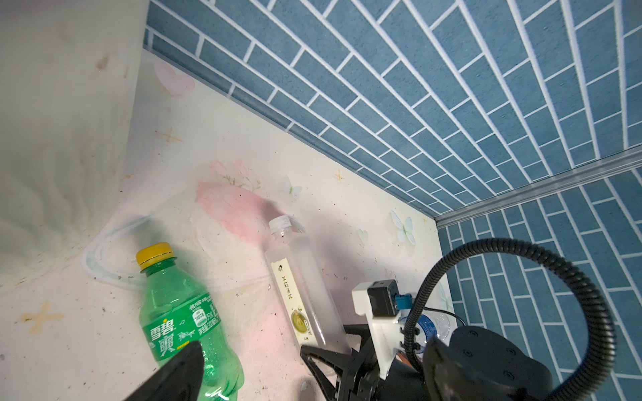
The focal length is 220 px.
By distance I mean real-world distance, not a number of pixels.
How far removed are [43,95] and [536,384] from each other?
31.2 centimetres

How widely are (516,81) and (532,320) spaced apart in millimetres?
554

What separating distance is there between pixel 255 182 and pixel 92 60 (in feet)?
0.945

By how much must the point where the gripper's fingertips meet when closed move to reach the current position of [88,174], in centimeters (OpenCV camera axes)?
(-12.9, -7.6, 3.6)

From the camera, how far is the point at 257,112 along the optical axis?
44.1 cm

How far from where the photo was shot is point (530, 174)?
59.7 cm

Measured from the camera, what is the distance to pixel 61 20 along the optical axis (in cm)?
6.1

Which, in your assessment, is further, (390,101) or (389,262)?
(389,262)

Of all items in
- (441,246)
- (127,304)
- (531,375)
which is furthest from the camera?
(441,246)

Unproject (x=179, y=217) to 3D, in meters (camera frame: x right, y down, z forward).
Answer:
(-0.168, -0.003, 0.284)

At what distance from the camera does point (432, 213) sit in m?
0.809

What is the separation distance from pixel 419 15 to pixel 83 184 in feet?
1.329

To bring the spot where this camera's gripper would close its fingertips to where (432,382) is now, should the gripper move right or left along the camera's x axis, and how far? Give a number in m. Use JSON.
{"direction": "right", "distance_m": 0.048}

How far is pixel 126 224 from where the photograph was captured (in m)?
0.249

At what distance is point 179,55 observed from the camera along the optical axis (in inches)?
14.17

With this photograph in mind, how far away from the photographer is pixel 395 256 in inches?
21.94

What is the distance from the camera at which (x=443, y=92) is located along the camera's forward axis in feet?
1.312

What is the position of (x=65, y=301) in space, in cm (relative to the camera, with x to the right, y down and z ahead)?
(-22.6, 6.9, 20.4)

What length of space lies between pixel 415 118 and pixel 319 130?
19.4cm

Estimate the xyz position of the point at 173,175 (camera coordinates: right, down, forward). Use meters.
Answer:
(-0.183, -0.053, 0.295)

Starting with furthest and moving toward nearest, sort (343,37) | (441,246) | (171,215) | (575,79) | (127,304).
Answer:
(441,246) → (575,79) → (343,37) → (171,215) → (127,304)

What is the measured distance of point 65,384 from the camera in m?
0.190

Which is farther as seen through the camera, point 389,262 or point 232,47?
point 389,262

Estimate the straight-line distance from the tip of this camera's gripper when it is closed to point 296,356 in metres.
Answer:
0.265

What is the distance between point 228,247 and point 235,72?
279mm

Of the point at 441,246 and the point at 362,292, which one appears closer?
the point at 362,292

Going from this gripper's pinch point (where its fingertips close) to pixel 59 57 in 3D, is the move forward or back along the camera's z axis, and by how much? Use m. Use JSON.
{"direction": "back", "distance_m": 0.026}
